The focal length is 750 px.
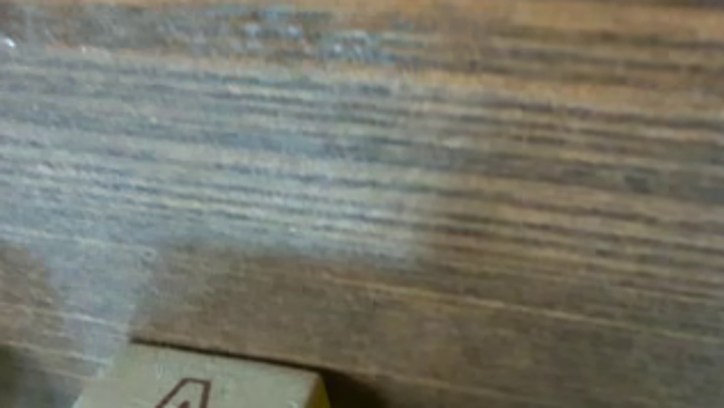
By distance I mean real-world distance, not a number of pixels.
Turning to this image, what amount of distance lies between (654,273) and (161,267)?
0.058 meters

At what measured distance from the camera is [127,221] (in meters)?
0.091

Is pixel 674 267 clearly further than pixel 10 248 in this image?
No

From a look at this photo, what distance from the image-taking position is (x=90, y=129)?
0.276ft

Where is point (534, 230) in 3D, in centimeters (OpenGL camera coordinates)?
(1.8, -0.3, -7.5)

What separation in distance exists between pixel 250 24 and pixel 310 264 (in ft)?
0.096

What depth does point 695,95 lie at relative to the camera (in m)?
0.063

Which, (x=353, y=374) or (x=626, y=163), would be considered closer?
(x=626, y=163)

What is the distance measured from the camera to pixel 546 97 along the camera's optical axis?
6.7 cm

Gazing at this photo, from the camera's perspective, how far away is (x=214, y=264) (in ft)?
0.300

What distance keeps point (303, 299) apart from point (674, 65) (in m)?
0.050

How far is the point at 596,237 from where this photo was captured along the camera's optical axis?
7.4cm

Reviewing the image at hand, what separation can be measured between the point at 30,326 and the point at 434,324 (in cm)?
6.2

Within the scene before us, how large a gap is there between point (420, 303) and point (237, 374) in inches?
1.11

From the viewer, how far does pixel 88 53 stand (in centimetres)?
7.8

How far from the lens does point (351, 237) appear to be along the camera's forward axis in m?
0.083

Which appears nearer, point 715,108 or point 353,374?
point 715,108

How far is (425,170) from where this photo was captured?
0.245 feet

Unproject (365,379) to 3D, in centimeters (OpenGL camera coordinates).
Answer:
(0.0, -2.3, -9.6)

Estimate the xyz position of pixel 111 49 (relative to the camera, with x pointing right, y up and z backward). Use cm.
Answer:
(-2.6, 1.6, -7.7)
